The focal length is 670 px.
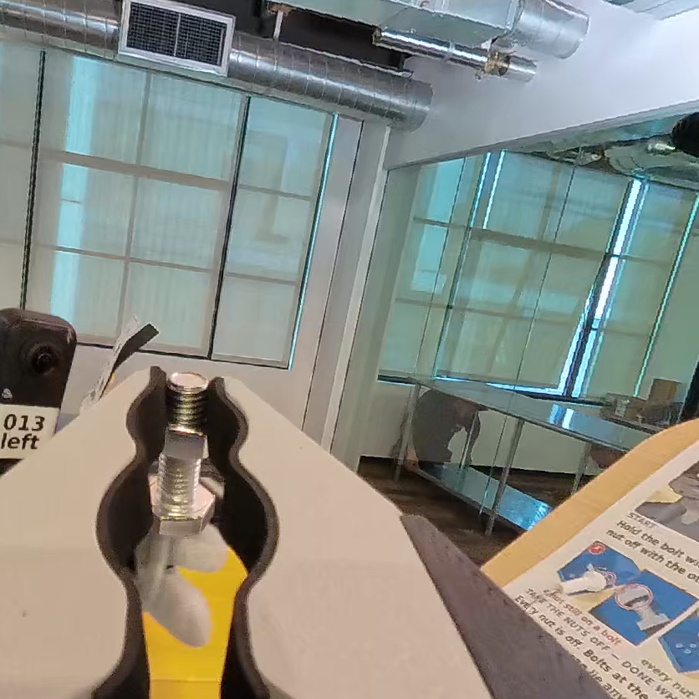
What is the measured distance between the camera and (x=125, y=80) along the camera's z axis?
5.00 meters

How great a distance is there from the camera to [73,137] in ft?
16.04

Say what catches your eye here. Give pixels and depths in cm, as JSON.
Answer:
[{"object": "silver bolt", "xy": [184, 471], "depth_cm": 13.9}]

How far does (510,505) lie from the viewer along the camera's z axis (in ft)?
16.50

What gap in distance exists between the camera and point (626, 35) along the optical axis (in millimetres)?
3786

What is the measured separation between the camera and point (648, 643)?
1.081ft
